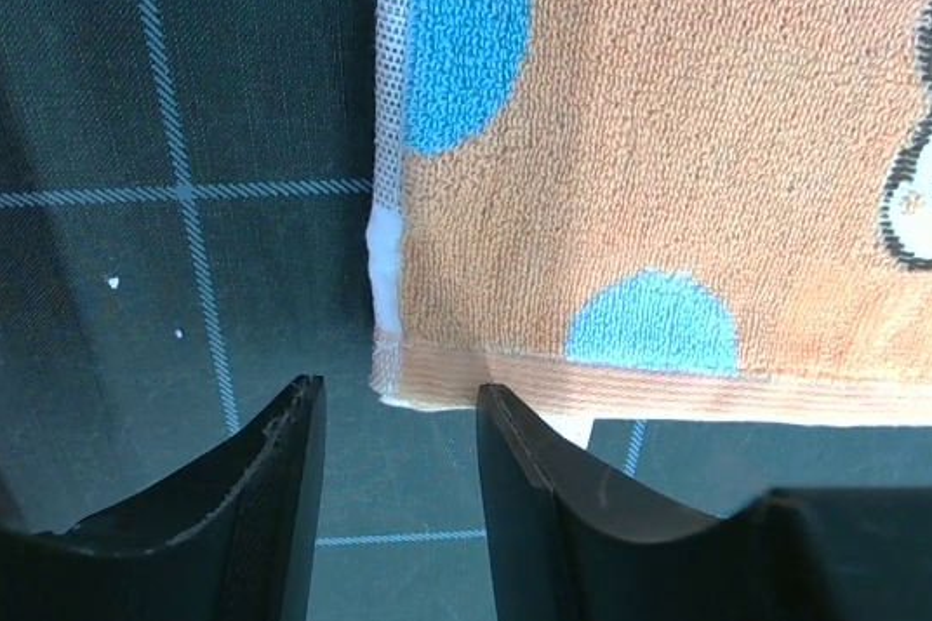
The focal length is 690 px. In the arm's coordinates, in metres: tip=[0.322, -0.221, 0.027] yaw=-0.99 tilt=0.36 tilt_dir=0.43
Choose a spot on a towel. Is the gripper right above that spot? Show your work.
Towel: pixel (675, 117)
Going straight down, the gripper lands at: (398, 383)
Gap right in the picture ≈ 0.052 m
Gap up in the picture ≈ 0.061 m
Picture right, in the arm's axes = (cos(yaw), sin(yaw)) = (cos(-0.99), sin(-0.99)) = (0.549, -0.836)
Picture up, in the arm's axes = (-sin(yaw), cos(yaw)) = (0.836, 0.549)
Move = gap right * picture right + gap up * picture up = 0.052 * (0.549, -0.836) + 0.061 * (0.836, 0.549) = (0.080, -0.010) m
Target = tip + move = (0.322, -0.221) + (0.080, -0.010) = (0.402, -0.231) m
Distance to move = sqrt(0.080^2 + (-0.010)^2) = 0.081 m
Lined up (within 0.02 m)? 0.081 >= 0.02, so no
